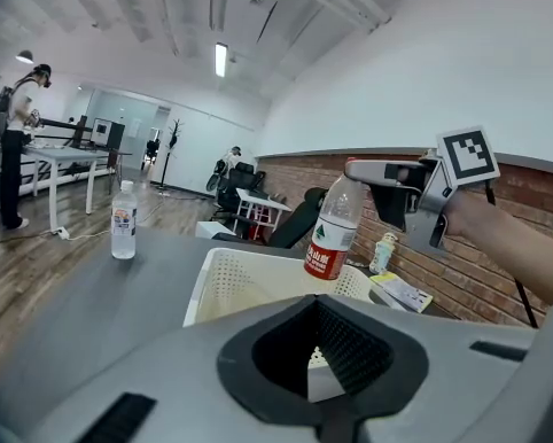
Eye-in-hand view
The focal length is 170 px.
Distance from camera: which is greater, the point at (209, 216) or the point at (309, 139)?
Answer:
The point at (209, 216).
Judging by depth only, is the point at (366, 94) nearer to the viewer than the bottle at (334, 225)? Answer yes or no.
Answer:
No.
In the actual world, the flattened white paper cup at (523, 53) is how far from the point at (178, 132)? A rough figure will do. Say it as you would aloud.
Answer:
Flattened white paper cup not visible.
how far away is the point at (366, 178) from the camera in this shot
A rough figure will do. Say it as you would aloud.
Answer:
Twenty centimetres.
